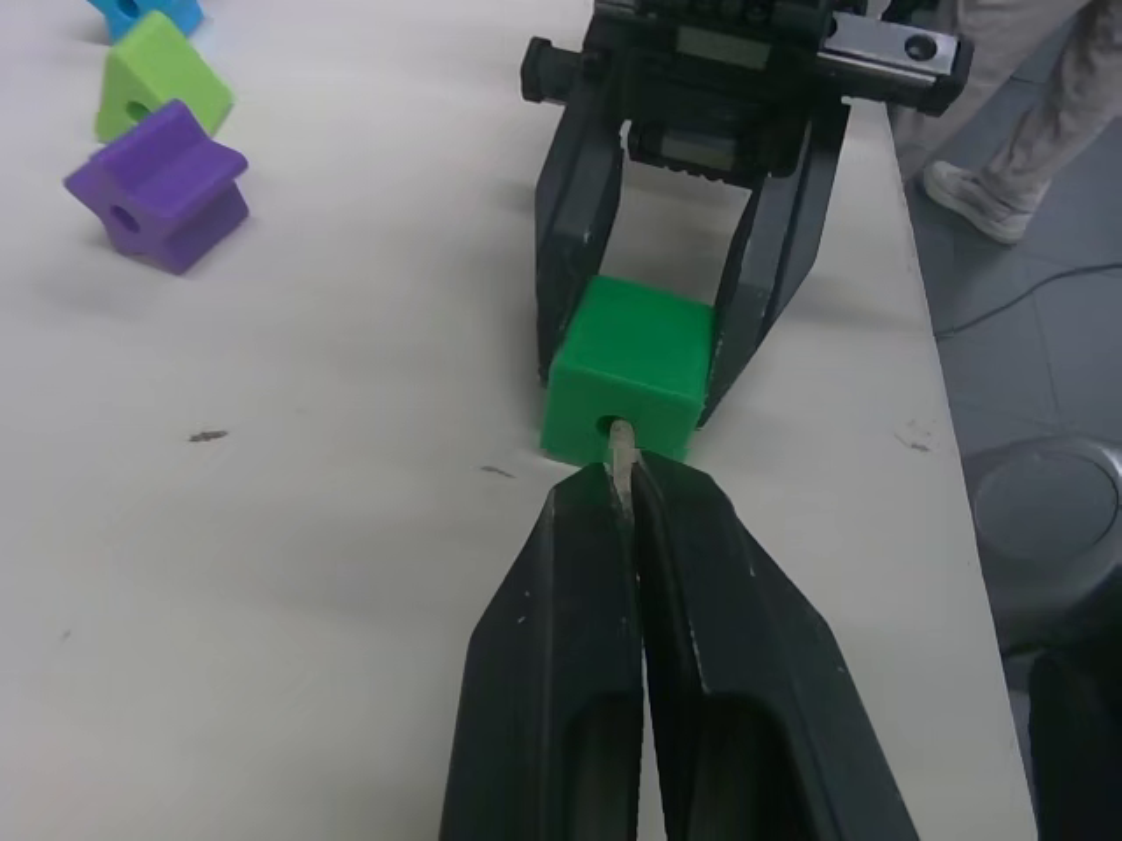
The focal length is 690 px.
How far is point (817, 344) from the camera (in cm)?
17.6
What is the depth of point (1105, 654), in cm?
26.8
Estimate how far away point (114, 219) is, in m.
0.167
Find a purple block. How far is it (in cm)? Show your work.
Position in the image: (162, 188)
Edge pixels: (110, 238), (219, 144)
Span in the image = √((219 − 110)² + (238 − 144)²) = 144 px
Physical span ≈ 3.6 cm
Distance = focal length × physical span ÷ span in the image = 690 × 3.6 ÷ 144 = 17.2 cm
